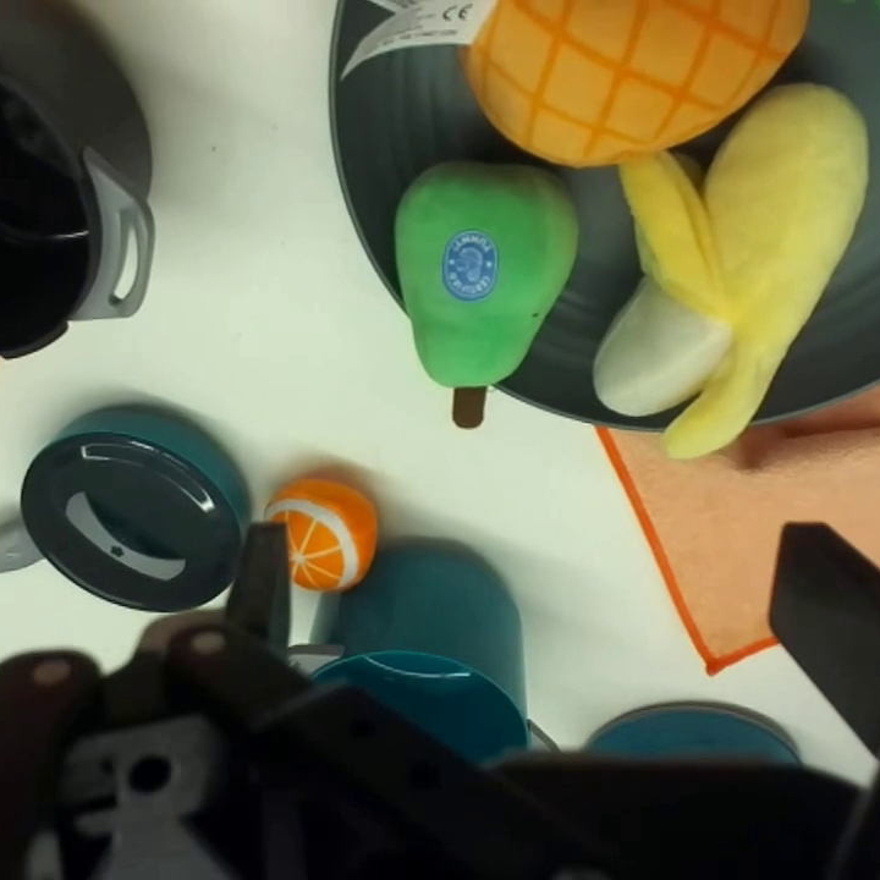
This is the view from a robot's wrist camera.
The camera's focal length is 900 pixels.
- Moving the cut orange located at [323, 509] horizontally to reach the green plush fruit located at [485, 215]: right or left?
- right
- For grasp planning: is the width of the green plush fruit located at [485, 215] less than 0.1 m?
- yes
- in the photo, does the cut orange located at [323, 509] have to go down or up to get to the green plush fruit located at [485, 215]?
- up
